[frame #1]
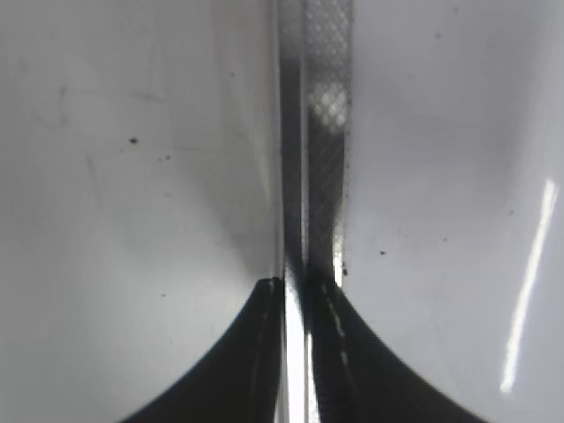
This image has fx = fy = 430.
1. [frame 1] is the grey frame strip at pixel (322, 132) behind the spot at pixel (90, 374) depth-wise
No
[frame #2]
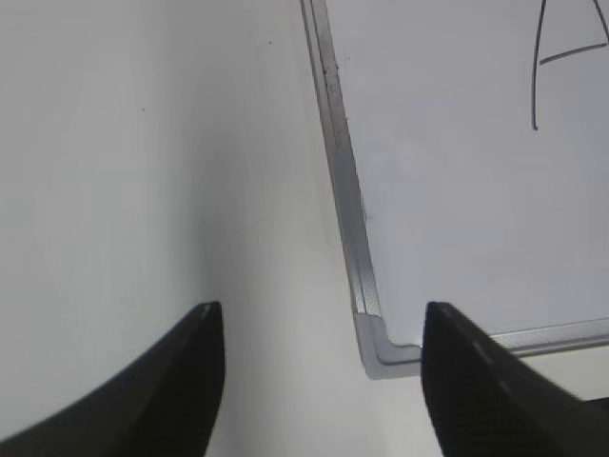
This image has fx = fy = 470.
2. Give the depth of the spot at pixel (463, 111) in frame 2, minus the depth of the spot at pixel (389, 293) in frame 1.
22.7 cm
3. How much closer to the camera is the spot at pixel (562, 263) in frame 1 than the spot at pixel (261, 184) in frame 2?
23.2 cm
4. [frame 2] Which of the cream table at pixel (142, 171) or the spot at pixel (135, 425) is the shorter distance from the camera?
The spot at pixel (135, 425)
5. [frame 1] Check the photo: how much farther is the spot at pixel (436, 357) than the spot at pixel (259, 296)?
3.8 cm
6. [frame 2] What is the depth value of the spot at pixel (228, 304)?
35.4 cm
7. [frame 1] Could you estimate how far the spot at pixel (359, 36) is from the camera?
9.5 cm
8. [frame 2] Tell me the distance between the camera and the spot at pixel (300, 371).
34.2 cm
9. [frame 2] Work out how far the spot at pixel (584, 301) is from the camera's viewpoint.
33.0 cm
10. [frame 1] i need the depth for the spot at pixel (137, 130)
10.6 cm
